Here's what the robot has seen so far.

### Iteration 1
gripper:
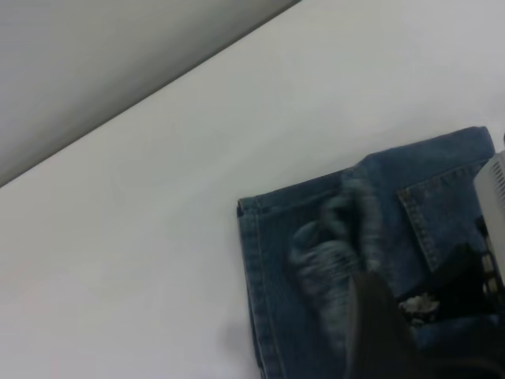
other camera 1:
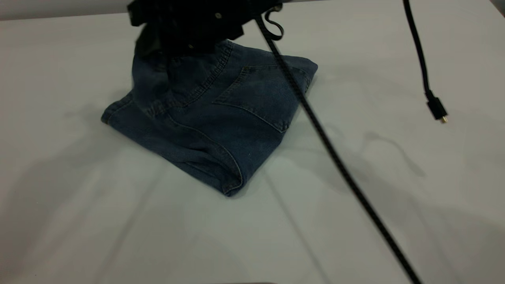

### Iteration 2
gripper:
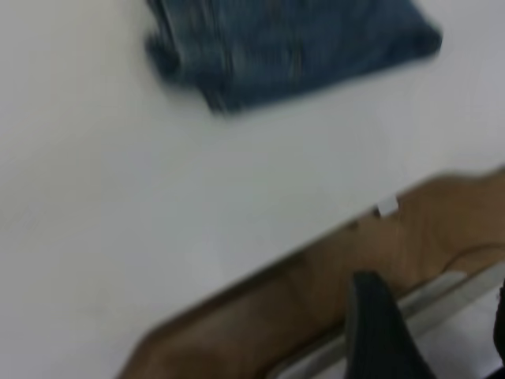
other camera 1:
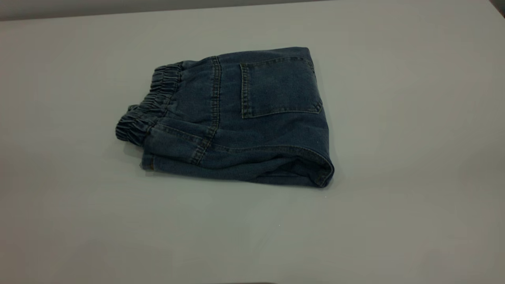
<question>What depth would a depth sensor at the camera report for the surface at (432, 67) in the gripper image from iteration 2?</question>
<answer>The depth is 54.0 cm.</answer>
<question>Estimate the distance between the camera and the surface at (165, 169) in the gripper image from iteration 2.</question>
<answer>It's roughly 46.3 cm from the lens.</answer>
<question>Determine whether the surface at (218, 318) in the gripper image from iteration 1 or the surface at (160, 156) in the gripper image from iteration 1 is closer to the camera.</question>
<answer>Should be the surface at (218, 318) in the gripper image from iteration 1.</answer>
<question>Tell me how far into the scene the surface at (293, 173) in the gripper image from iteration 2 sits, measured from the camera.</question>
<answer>Depth: 47.6 cm.</answer>
